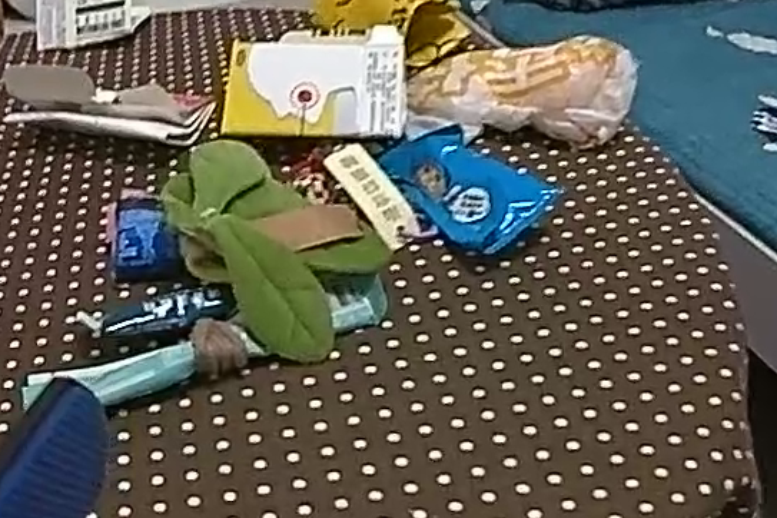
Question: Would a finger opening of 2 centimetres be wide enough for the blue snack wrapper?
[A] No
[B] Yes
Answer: [A] No

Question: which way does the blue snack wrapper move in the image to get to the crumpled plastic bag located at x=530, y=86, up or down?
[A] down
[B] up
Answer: [B] up

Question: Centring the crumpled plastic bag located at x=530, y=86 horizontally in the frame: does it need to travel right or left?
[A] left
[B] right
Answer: [A] left

